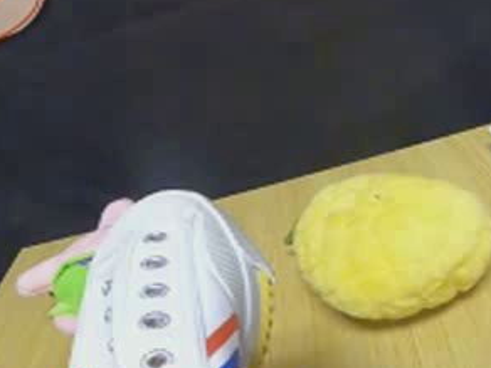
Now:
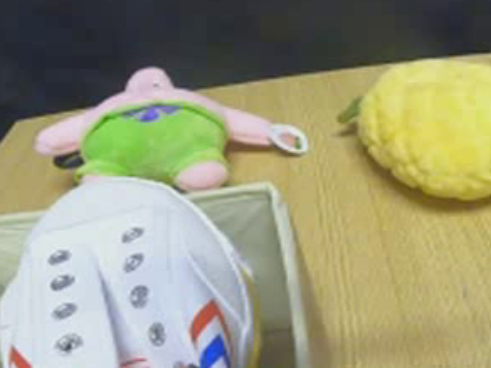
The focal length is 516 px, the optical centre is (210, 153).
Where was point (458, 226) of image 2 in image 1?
[389, 343]
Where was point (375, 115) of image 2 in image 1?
[303, 244]
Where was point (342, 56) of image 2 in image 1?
[310, 157]
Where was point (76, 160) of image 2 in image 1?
[51, 299]
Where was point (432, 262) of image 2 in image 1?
out of view
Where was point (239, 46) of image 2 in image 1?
[214, 157]
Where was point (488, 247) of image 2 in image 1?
[415, 364]
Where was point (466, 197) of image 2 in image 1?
[392, 318]
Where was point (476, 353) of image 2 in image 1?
out of view
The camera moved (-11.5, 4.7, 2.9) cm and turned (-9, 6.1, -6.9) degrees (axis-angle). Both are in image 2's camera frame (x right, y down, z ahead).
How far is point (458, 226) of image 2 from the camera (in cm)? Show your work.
Same point in image 1: (389, 343)
Lens distortion: too large to triangulate
Depth by eye ≈ 37.4 cm
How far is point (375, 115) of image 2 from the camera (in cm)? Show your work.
Same point in image 1: (303, 244)
Lens distortion: too large to triangulate
Depth by eye ≈ 43.9 cm
